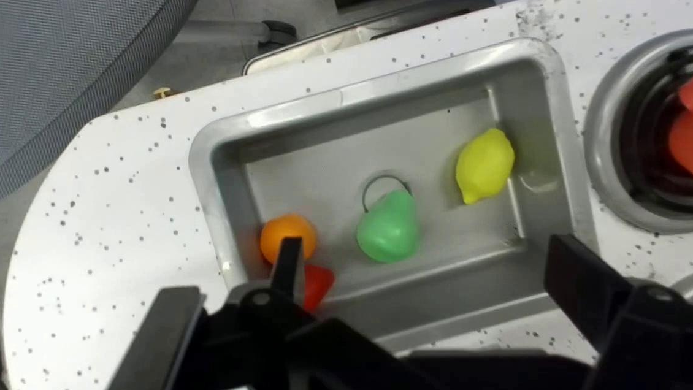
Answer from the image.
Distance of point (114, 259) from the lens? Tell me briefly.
298 mm from the camera.

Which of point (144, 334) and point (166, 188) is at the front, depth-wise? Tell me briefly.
Point (144, 334) is in front.

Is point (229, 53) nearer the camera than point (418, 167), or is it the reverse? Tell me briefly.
It's point (418, 167).

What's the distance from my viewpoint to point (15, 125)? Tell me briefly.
It's 381 mm away.

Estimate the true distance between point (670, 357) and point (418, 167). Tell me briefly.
It's about 267 mm.

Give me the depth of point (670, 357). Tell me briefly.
It's roughly 85 mm from the lens.

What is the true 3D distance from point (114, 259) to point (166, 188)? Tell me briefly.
Roughly 59 mm.

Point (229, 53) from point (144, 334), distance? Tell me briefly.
Looks like 770 mm.

